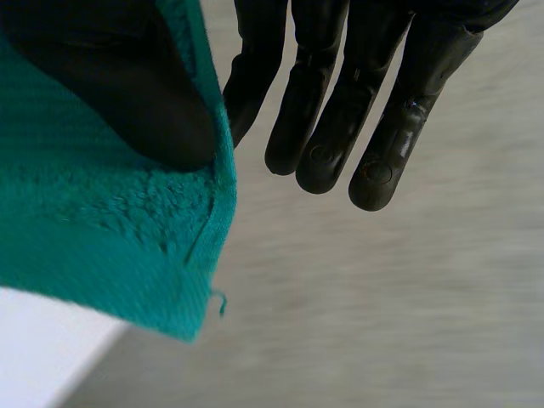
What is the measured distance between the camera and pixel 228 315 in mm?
645

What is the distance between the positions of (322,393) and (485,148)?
548 millimetres

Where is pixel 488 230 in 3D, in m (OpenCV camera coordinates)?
(0.373, 0.050, 0.566)

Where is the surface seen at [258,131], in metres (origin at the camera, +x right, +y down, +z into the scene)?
(-0.017, -0.116, 0.557)

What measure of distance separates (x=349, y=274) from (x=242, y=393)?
0.339 metres

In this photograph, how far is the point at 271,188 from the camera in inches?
22.76

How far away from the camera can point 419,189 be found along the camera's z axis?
0.558 meters

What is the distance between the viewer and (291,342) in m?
0.647

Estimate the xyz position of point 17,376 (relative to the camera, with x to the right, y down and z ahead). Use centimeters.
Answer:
(-25.6, 17.8, 33.7)

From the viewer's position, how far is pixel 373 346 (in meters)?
0.635

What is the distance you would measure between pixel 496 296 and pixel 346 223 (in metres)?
0.302

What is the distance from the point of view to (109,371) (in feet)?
2.295

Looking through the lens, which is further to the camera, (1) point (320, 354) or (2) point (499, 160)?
(1) point (320, 354)

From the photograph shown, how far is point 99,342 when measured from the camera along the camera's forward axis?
18.52 inches

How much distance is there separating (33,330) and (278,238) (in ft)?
1.213

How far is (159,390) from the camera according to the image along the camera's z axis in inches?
27.58

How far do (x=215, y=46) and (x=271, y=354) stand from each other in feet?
1.865

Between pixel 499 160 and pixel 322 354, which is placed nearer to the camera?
pixel 499 160

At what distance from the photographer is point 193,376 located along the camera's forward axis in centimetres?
68.5

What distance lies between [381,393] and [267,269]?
1.129ft

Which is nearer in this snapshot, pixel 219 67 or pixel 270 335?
pixel 219 67
